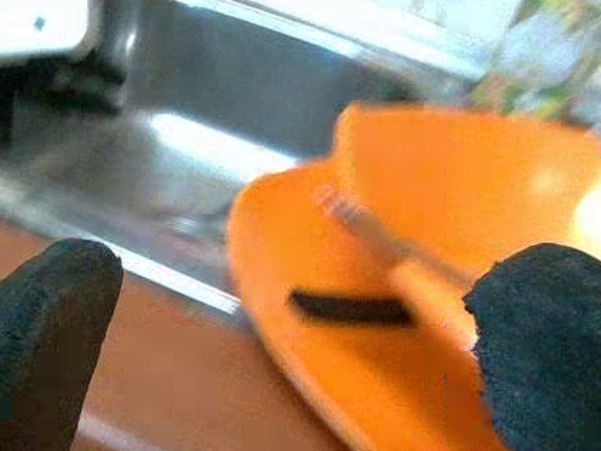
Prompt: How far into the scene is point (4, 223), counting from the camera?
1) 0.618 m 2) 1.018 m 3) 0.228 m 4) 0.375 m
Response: 3

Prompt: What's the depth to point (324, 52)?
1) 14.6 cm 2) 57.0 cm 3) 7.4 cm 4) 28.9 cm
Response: 2

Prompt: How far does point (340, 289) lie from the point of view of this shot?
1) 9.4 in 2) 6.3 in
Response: 1

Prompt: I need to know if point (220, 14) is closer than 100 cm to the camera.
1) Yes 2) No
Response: 1

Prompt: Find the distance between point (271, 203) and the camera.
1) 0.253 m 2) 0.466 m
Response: 1

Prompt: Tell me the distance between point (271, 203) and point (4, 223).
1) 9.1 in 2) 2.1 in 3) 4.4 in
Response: 3

